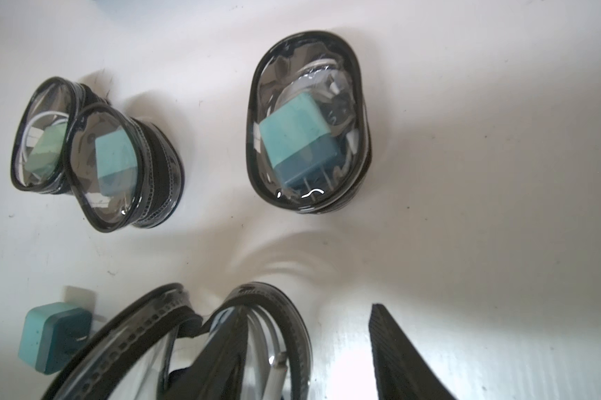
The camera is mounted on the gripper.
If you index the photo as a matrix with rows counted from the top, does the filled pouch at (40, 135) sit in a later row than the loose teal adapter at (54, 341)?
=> no
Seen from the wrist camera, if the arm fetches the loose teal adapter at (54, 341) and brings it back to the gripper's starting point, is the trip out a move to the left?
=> yes
